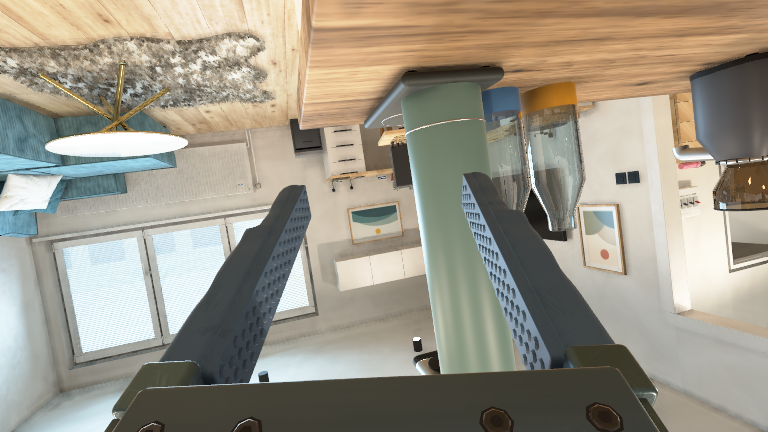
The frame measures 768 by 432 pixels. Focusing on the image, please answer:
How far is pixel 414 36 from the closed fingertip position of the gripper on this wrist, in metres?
0.206

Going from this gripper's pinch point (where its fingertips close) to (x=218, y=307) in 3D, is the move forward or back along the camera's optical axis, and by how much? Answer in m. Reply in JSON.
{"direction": "back", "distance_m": 0.073}

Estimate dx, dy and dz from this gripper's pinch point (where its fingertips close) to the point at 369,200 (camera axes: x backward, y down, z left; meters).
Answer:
(-4.593, -0.191, 0.188)

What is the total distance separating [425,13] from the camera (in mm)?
276

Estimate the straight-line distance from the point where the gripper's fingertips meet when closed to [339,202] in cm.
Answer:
453.6

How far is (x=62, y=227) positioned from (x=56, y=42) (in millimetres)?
2882

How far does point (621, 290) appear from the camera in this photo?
9.169 ft

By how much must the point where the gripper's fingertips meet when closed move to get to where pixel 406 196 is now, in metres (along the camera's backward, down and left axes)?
(-4.715, -0.250, -0.298)

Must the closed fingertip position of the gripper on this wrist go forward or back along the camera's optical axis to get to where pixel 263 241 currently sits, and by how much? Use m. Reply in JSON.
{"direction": "back", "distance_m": 0.045}

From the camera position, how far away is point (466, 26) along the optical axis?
1.013 ft

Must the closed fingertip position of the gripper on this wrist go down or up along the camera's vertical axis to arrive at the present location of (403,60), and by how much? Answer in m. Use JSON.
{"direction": "up", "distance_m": 0.146}

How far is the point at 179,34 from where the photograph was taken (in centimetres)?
199.5

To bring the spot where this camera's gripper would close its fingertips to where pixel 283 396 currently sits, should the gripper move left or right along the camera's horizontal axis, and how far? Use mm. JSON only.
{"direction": "left", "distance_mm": 17}

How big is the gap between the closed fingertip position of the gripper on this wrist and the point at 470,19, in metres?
0.209

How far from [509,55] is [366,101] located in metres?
0.190

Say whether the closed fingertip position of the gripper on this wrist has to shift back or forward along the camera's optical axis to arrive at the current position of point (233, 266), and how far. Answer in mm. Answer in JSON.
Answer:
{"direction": "back", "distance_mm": 57}

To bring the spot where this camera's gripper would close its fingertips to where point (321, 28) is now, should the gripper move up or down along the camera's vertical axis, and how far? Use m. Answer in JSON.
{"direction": "up", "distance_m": 0.131}

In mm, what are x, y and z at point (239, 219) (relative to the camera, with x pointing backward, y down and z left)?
(-4461, 42, 1753)

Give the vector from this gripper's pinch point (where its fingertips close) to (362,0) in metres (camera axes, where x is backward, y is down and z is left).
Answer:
(-0.077, -0.134, 0.015)

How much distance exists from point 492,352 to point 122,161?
3630 mm
